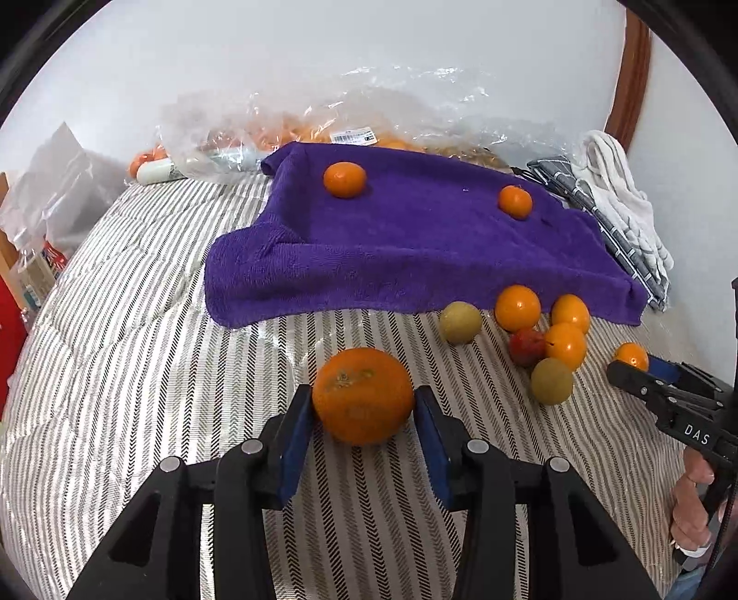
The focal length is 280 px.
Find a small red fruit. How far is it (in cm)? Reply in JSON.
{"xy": [526, 346], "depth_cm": 14.5}
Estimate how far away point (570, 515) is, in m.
0.043
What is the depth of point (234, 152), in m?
0.253
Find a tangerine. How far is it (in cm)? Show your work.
Location: (362, 390)
Edge pixels: (321, 420), (406, 370)
Apparent span = √((406 - 321)² + (420 - 370)²) = 99 px
Real span ≈ 3.8 cm
Depth = focal length × real span / apparent span = 280 × 3.8 / 99 = 10.7 cm
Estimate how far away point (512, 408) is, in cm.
13.4
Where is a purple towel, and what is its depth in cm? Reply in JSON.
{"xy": [426, 238], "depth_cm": 21.8}
